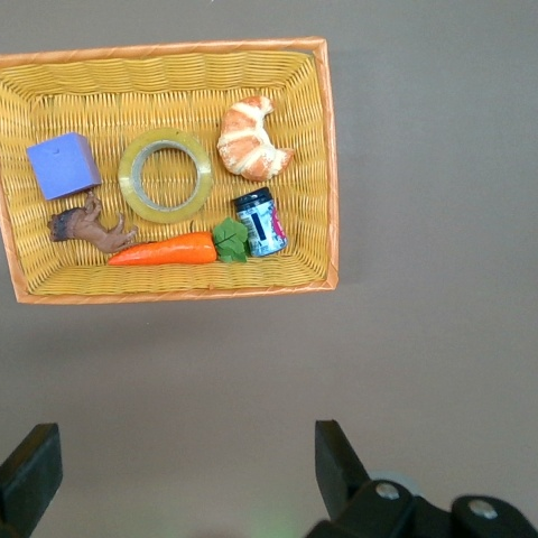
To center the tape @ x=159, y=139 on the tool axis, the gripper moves 6 cm left and 17 cm up.
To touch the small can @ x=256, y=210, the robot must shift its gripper 6 cm right, 9 cm up and 36 cm forward.
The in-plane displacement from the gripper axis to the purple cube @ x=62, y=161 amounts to 16 cm left and 14 cm up.
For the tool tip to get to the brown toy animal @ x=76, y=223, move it 16 cm left, 7 cm up and 39 cm forward.
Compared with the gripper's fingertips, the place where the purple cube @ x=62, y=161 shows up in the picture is higher.
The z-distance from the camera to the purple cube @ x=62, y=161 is 49 cm.
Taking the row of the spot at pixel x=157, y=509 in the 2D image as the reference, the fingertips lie above it.
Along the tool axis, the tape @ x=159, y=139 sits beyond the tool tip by 38 cm.
